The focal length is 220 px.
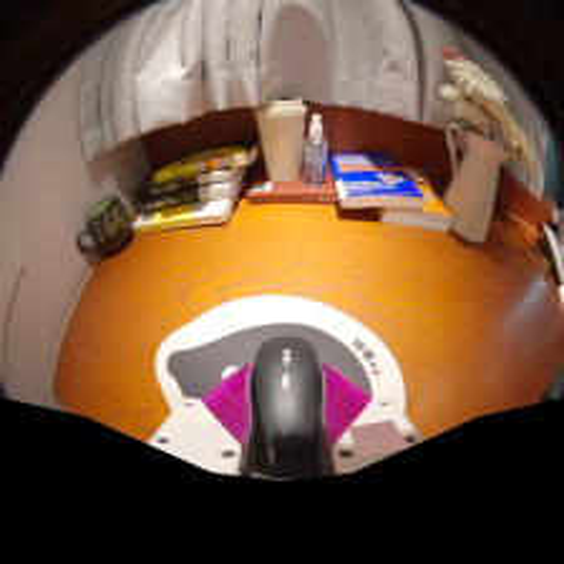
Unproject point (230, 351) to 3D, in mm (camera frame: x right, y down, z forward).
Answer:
(-54, 73, 218)

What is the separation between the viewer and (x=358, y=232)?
0.33 metres

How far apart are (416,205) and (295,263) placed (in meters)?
0.23

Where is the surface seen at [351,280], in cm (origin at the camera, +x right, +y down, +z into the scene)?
(8.6, -0.1, 26.8)

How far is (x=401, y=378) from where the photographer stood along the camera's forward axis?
0.596 feet

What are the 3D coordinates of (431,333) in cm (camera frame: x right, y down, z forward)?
(17.7, 6.2, 21.2)

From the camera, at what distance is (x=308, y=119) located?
38.3 centimetres

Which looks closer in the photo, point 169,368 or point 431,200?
point 169,368

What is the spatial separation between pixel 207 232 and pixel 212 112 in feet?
1.01

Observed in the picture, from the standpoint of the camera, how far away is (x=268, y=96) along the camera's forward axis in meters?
0.27

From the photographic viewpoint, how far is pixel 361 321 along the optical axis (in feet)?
0.76

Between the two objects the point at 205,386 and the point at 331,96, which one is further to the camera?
the point at 331,96

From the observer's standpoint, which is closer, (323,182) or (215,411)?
(215,411)

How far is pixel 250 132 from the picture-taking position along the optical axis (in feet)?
1.36

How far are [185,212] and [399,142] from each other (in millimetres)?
500

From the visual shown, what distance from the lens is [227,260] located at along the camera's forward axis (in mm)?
304

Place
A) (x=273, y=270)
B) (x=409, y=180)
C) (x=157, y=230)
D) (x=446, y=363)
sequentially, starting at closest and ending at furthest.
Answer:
(x=446, y=363), (x=273, y=270), (x=409, y=180), (x=157, y=230)

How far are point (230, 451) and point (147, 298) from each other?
275mm

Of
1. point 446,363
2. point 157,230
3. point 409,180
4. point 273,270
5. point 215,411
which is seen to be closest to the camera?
point 215,411

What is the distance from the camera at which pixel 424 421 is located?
5.92 inches

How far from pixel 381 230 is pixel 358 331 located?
191 mm

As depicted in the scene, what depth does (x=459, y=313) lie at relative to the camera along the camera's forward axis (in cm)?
22.1

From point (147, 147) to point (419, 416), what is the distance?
0.76 meters
